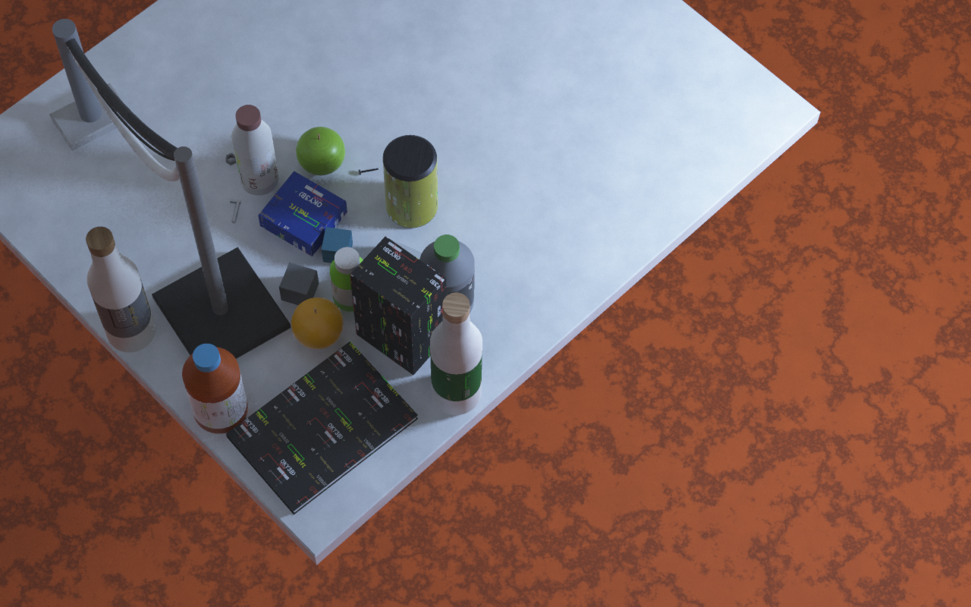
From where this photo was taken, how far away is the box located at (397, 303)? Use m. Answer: 2.16 metres
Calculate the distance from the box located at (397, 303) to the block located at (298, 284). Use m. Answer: 0.20 metres
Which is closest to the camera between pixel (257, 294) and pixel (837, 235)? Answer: pixel (257, 294)
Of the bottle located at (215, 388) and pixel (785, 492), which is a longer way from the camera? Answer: pixel (785, 492)
